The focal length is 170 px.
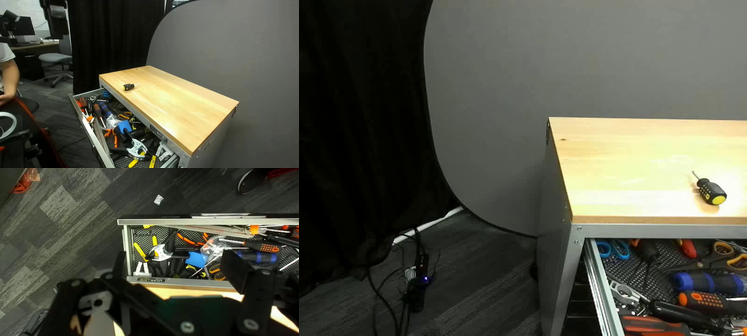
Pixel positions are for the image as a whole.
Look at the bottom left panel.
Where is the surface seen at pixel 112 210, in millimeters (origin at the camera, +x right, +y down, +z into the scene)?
(-301, -341, 1376)

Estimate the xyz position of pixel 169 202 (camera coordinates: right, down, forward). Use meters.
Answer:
(0.147, -0.379, 1.299)

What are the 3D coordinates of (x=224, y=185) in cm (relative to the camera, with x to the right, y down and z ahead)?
(52.0, -47.6, 120.6)

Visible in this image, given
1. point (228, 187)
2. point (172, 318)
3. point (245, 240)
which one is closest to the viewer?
point (172, 318)

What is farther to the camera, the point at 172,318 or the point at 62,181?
the point at 62,181

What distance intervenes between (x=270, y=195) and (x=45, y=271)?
2032 mm

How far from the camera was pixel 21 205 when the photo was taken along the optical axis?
1477mm

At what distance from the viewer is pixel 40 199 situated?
56.39 inches

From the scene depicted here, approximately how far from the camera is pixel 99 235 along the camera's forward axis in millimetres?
1469

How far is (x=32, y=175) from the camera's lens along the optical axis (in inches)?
52.65

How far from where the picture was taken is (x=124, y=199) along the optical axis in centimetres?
133.2

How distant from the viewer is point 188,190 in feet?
4.098

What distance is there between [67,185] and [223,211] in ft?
3.992

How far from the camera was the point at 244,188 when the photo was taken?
1198 millimetres

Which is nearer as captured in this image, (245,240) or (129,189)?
(245,240)

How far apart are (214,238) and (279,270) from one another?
279mm

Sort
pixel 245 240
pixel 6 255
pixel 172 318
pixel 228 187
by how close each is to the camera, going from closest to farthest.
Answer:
pixel 172 318 → pixel 245 240 → pixel 228 187 → pixel 6 255

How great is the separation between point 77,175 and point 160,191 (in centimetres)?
65.0

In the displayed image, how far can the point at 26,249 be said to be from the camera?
5.348 feet

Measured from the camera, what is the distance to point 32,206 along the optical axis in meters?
1.465

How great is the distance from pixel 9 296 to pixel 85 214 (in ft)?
4.409

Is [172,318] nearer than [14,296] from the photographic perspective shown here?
Yes

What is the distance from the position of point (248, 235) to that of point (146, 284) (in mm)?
379
